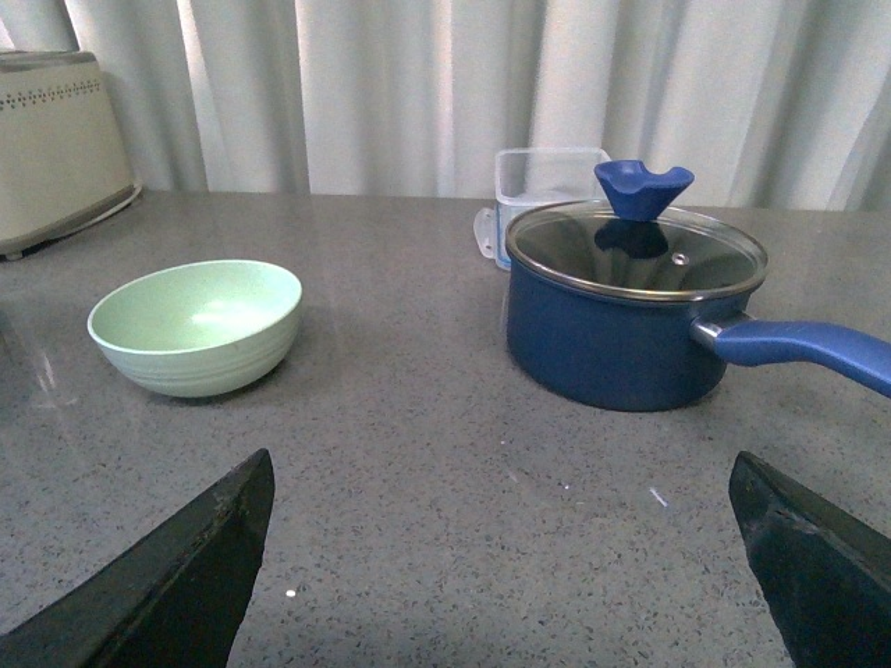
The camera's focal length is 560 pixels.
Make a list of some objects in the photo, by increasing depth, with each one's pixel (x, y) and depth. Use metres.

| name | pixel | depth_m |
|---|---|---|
| blue pot with lid | [635, 301] | 0.314 |
| light green bowl | [205, 329] | 0.433 |
| clear plastic container | [526, 178] | 0.744 |

